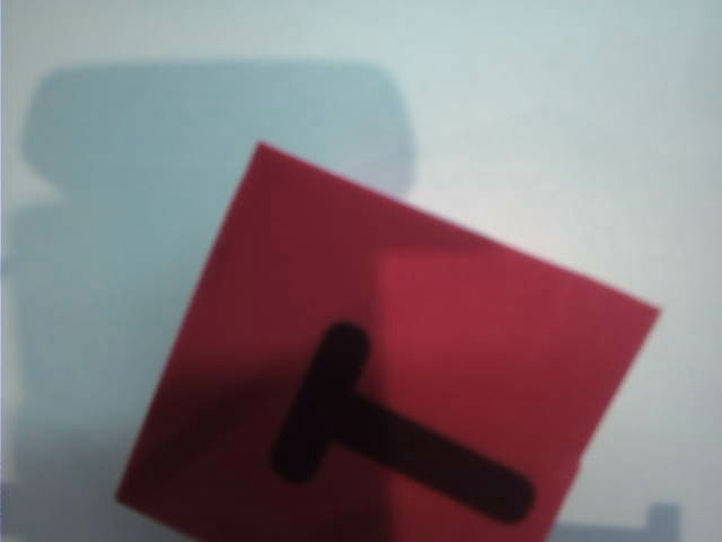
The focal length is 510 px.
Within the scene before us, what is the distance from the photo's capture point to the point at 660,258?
0.104 m

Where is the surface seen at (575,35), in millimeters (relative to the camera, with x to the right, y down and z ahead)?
(40, -47, 101)

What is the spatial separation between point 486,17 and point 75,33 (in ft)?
0.290

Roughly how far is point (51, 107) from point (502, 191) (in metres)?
0.101

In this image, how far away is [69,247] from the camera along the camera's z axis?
11.8cm

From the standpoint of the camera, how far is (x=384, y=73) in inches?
4.18

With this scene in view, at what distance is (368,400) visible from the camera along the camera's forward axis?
0.037 meters

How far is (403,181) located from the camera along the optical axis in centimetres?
10.8

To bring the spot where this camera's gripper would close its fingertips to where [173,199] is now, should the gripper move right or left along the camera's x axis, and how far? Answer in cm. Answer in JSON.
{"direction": "left", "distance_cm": 3.4}

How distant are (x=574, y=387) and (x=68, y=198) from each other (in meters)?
0.119

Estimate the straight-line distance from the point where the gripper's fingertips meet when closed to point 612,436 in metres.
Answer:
0.061

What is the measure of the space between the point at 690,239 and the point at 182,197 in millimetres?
107

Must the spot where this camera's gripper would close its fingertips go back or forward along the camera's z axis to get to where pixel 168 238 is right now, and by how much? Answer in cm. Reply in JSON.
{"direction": "forward", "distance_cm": 2.0}

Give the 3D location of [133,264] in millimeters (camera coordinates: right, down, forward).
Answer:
(-54, -2, 116)

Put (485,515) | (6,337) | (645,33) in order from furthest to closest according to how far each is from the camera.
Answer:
(6,337)
(645,33)
(485,515)

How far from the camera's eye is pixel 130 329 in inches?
4.64

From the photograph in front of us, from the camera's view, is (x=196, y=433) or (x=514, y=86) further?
(x=514, y=86)

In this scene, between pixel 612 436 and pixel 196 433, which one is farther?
pixel 612 436

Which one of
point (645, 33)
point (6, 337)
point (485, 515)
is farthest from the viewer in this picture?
point (6, 337)

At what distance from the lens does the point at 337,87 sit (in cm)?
10.7

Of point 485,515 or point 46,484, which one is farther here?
point 46,484

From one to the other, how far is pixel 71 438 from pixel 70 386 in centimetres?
1.3

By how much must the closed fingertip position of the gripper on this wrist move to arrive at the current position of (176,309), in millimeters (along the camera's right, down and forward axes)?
(-35, -29, 21)

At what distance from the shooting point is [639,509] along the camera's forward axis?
109 mm

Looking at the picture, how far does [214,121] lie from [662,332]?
4.08 inches

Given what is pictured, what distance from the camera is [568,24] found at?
0.101 m

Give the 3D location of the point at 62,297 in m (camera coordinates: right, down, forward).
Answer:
(-0.071, 0.006, 0.119)
